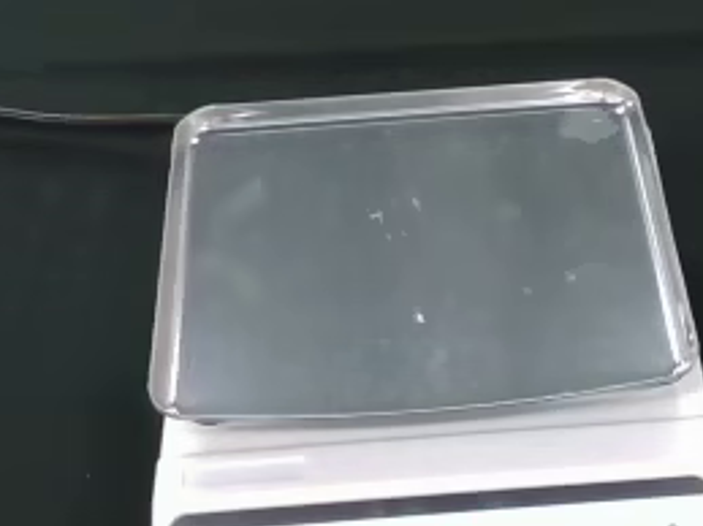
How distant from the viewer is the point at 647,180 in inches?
24.36

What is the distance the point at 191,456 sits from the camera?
565 mm

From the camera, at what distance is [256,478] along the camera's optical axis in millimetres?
560

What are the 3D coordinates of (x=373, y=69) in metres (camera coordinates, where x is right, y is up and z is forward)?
(0.010, 0.093, 0.789)

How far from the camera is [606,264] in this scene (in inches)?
23.31

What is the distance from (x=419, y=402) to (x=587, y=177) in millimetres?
122

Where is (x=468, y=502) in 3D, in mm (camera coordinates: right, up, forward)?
(39, -79, 552)

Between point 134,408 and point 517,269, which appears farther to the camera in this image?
point 134,408

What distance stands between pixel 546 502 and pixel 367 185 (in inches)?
5.79

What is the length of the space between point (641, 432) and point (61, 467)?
220 millimetres

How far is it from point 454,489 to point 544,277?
8.5 cm

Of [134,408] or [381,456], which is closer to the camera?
[381,456]

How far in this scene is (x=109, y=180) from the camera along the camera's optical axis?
0.747 metres

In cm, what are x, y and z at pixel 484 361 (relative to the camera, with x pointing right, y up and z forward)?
(4.5, -3.4, 56.8)

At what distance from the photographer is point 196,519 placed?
556 millimetres

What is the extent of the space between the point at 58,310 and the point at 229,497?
16.7 cm

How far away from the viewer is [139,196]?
0.738m

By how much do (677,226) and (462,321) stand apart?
15.9 centimetres

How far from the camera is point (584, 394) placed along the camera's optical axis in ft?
1.823

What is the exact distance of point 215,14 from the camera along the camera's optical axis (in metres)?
0.829
